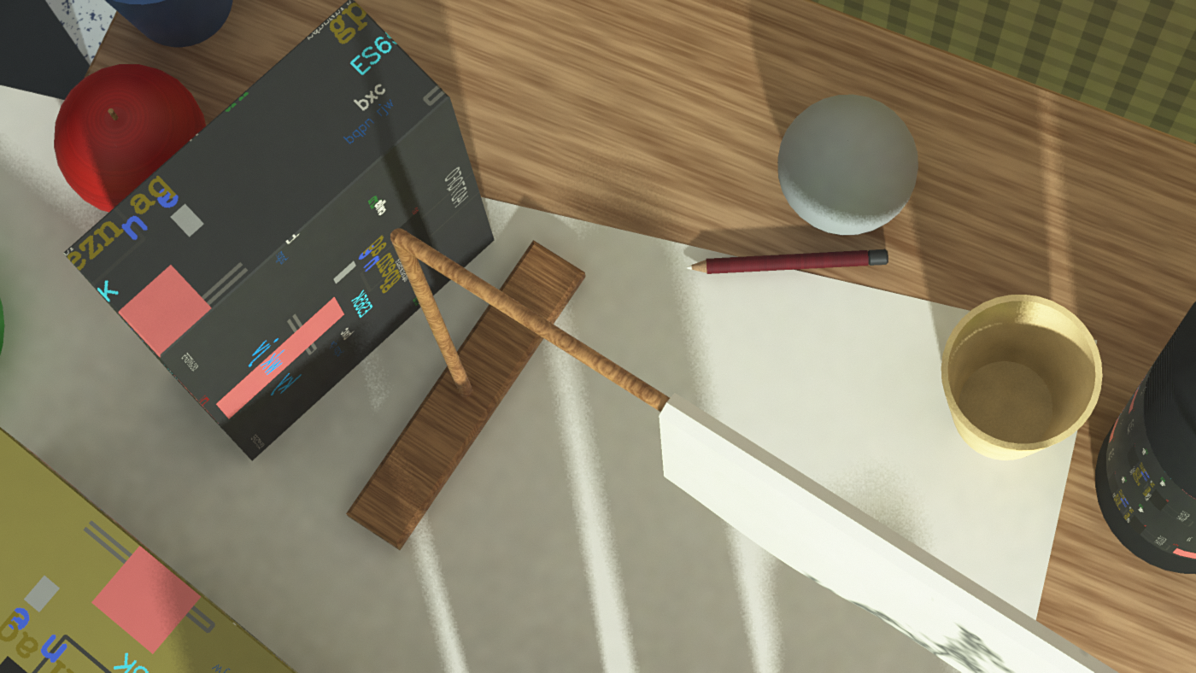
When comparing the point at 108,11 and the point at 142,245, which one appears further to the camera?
the point at 108,11

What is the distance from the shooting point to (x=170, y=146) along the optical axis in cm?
127.6

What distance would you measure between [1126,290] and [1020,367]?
0.214 feet

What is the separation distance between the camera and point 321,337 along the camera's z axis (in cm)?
122.8

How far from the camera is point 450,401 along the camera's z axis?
4.221 feet

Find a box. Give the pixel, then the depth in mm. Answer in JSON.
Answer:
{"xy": [291, 229], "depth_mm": 1097}

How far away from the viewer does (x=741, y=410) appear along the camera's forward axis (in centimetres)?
129.1

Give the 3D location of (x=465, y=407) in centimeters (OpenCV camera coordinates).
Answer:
(-6.3, 3.4, 128.6)

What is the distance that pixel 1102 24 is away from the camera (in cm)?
158.6

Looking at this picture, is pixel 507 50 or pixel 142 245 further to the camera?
pixel 507 50

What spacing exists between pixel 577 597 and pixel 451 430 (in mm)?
100

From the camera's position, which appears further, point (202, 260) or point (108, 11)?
point (108, 11)

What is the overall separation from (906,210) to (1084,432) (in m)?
0.137

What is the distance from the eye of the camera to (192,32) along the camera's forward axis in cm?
132.8

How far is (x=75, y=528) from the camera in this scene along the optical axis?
1212mm

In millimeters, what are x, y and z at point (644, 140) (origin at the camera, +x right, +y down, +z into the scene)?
(23, -96, 1326)

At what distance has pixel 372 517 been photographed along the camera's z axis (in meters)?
1.275

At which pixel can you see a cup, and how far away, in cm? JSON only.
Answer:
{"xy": [1020, 376], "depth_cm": 128.4}

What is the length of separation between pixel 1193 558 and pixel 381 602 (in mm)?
377
